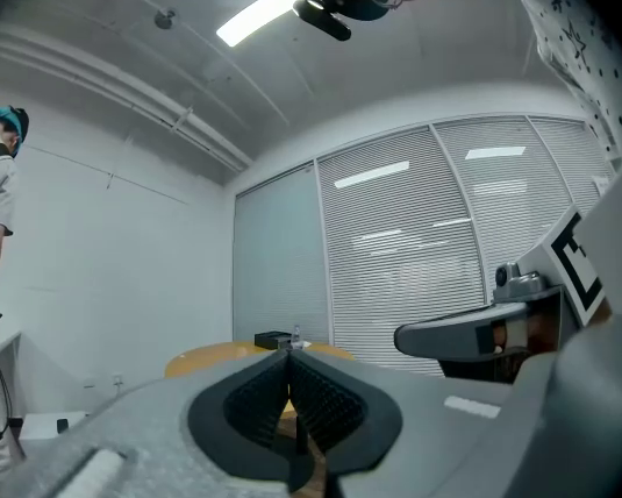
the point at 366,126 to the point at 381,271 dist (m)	1.43
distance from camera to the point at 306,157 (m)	1.79
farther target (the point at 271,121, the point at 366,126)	point at 271,121
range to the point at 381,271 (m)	1.25
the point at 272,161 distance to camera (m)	2.01
